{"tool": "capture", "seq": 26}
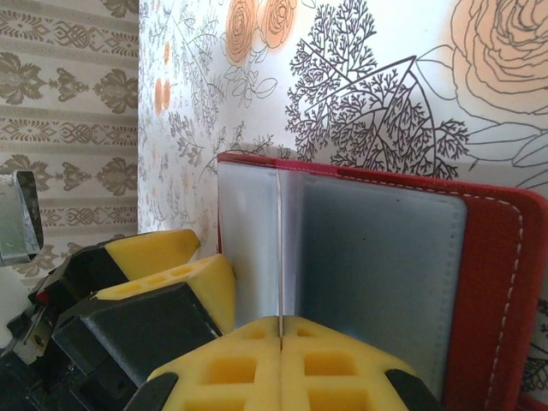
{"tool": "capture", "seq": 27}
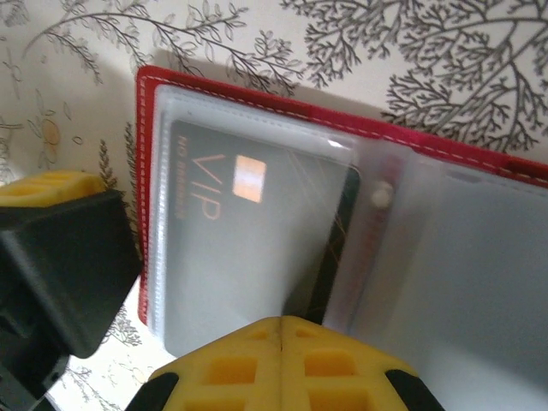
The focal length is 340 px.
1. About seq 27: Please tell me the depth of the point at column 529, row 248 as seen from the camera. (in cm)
6.8 cm
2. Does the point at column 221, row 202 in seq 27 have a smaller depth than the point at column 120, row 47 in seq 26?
Yes
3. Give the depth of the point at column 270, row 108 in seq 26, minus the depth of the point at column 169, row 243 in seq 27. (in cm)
3.3 cm
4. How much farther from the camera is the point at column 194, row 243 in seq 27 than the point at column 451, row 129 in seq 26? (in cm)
3.4 cm
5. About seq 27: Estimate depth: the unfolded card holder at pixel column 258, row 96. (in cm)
9.0 cm
